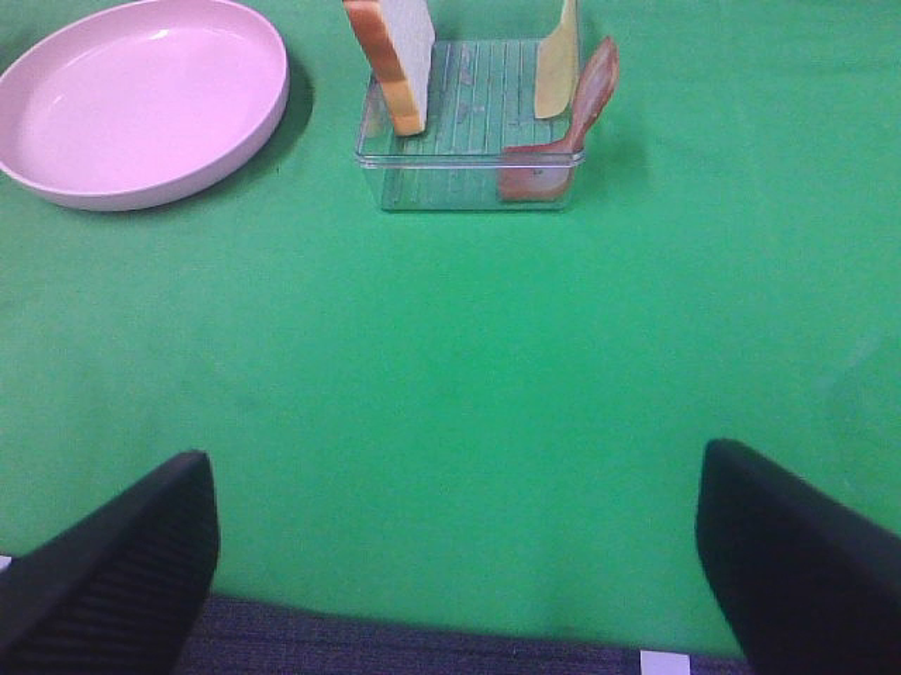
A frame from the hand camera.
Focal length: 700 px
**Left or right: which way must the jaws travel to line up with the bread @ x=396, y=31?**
Left.

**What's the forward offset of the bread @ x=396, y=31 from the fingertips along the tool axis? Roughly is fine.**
0.35 m.

